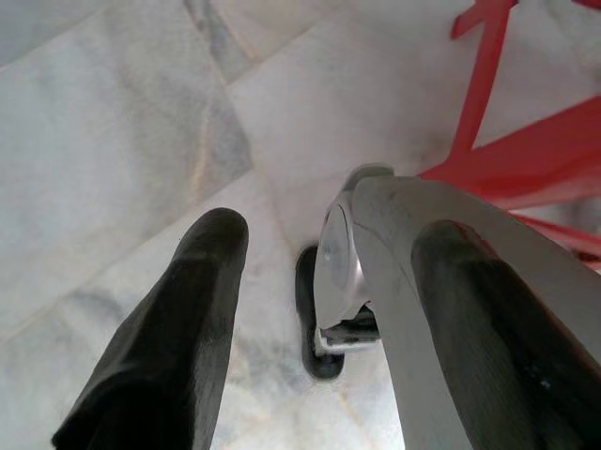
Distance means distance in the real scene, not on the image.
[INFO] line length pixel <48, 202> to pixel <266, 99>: 363 mm
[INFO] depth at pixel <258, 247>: 583 mm
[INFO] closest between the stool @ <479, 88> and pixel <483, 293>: pixel <483, 293>
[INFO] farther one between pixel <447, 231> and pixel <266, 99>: pixel <266, 99>
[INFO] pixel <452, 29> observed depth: 608 mm
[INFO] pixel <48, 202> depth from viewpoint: 570 mm
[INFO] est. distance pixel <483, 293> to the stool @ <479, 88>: 488 mm
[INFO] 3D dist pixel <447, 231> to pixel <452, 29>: 637 mm
